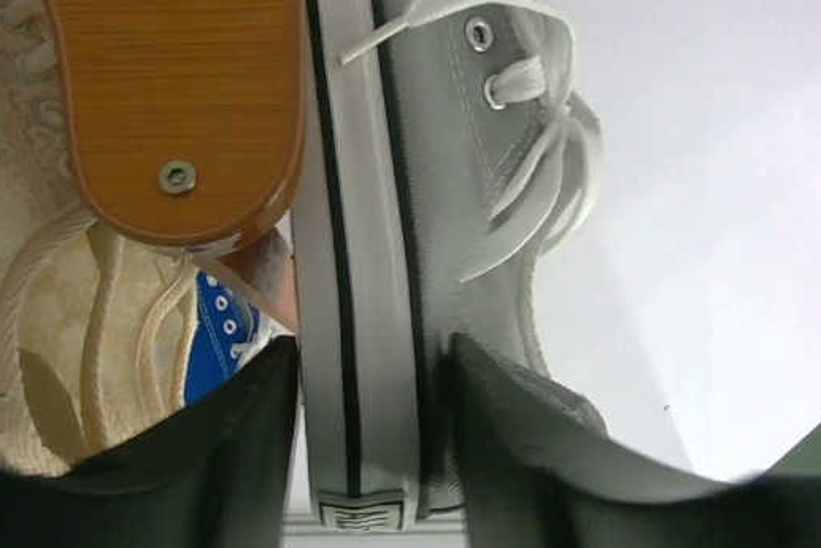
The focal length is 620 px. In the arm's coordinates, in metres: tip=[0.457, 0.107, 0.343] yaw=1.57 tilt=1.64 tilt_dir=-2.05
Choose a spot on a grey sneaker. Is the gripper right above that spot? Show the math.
Grey sneaker: pixel (439, 123)
Where the gripper would land: (370, 346)
Offset right in the image: about -0.045 m (measured parallel to the ground, though from here the point appears right of the landing spot)
Offset up in the image: about -0.024 m (measured parallel to the ground, though from here the point appears above the landing spot)
Image right, in the arm's axes = (cos(yaw), sin(yaw)) = (cos(1.57), sin(1.57)) = (0.001, 1.000)
Image up, in the arm's axes = (-sin(yaw), cos(yaw)) = (-1.000, 0.001)
Move = offset right * image right + offset up * image up = -0.045 * (0.001, 1.000) + (-0.024) * (-1.000, 0.001) = (0.024, -0.045) m
New position = tip + move = (0.457, 0.107) + (0.024, -0.045) = (0.481, 0.062) m
Distance to move = sqrt(0.024^2 + (-0.045)^2) = 0.051 m
Lined up (within 0.02 m)? 0.051 >= 0.02, so no
